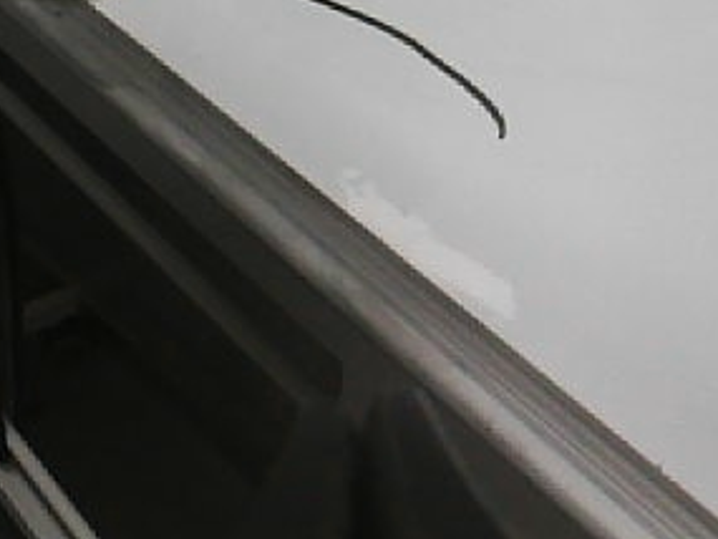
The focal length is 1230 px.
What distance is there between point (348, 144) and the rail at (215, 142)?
Around 43 millimeters, point to point.
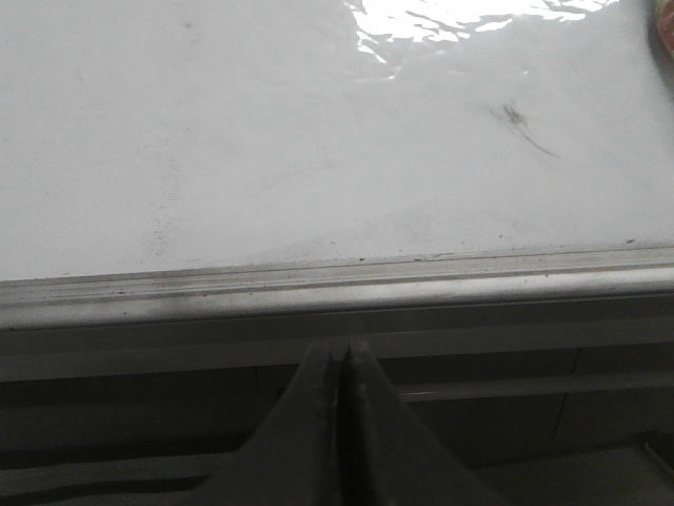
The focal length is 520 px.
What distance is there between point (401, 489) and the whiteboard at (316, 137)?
Around 166 millimeters, point to point.
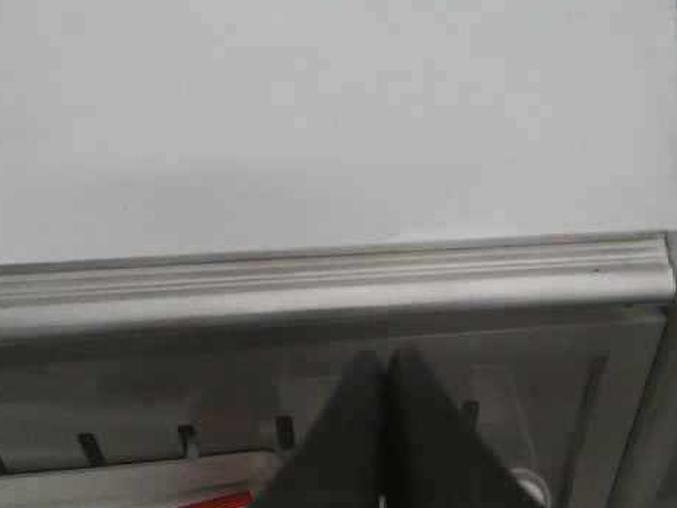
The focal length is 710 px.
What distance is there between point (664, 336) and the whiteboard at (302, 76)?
Around 159 millimeters, point to point.
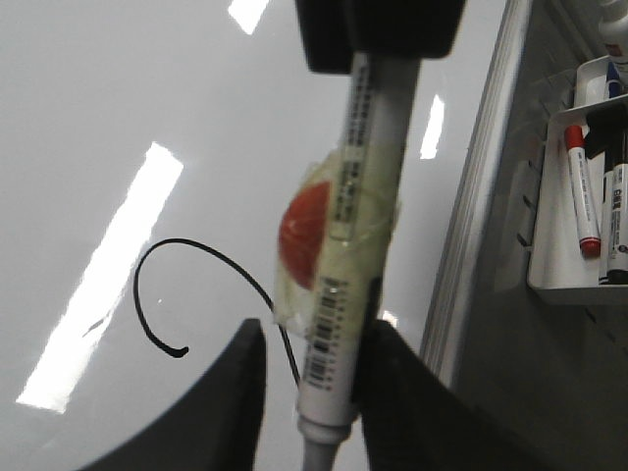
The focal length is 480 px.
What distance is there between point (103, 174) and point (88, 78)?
Around 80 millimeters, point to point.
